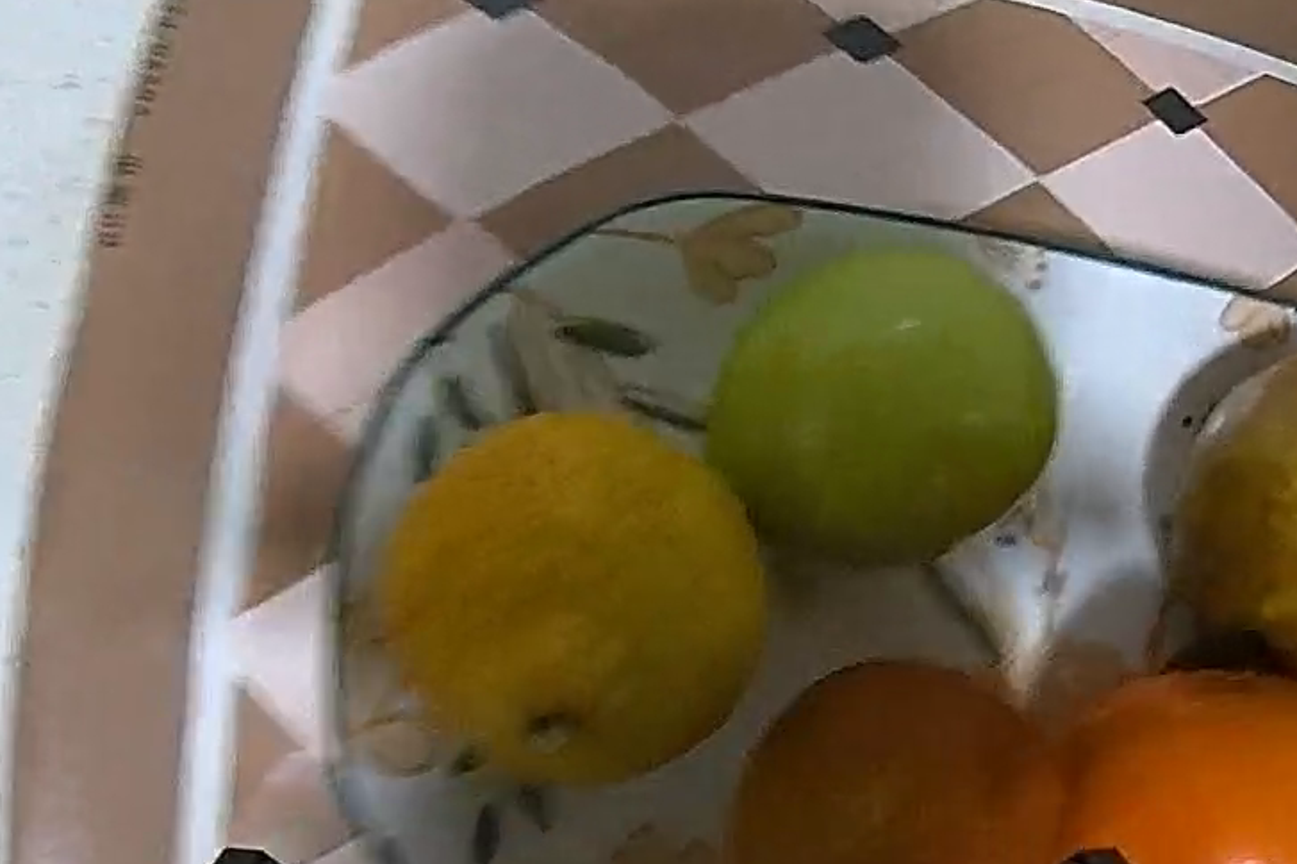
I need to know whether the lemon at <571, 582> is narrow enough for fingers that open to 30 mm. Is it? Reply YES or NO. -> NO
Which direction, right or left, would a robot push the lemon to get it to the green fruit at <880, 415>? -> right
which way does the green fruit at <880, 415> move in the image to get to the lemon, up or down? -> down
